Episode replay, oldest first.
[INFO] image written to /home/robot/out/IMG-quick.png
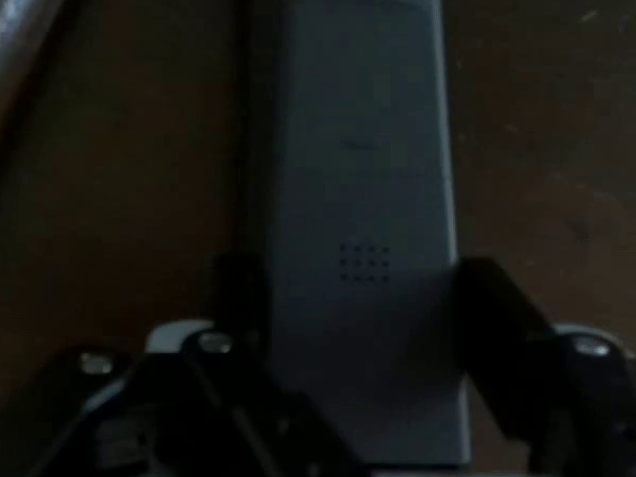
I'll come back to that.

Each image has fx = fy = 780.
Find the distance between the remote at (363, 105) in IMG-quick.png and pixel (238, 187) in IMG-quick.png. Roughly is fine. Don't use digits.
four centimetres
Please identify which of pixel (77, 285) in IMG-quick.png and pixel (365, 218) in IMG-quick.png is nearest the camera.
pixel (365, 218) in IMG-quick.png
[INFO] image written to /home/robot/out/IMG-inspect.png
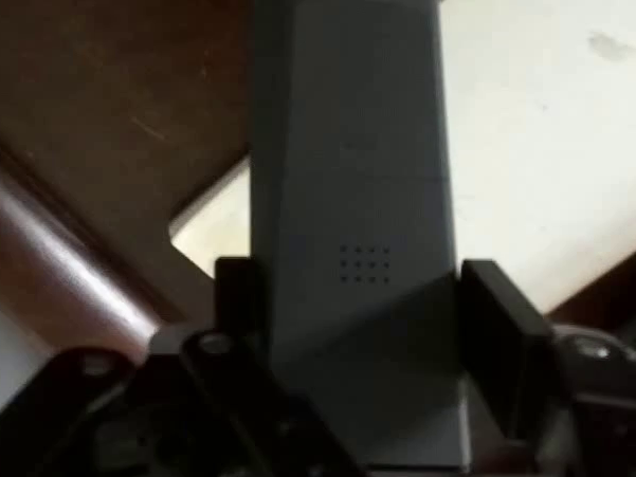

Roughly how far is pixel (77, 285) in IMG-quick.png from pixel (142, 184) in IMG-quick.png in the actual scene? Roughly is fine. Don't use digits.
three centimetres
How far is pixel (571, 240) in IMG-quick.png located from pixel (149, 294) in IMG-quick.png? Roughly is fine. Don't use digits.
eleven centimetres
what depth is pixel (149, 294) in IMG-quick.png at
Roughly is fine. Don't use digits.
nineteen centimetres
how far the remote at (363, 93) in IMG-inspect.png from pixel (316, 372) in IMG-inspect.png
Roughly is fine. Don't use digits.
six centimetres
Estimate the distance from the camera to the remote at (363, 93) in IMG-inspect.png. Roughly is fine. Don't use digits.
seventeen centimetres
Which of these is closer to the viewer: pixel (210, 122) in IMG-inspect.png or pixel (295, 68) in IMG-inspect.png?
pixel (295, 68) in IMG-inspect.png
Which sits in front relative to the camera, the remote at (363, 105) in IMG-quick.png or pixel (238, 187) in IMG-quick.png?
the remote at (363, 105) in IMG-quick.png
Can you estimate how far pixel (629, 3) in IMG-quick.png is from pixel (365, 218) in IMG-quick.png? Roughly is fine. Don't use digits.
eleven centimetres
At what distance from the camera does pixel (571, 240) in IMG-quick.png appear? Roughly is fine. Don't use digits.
twenty-two centimetres
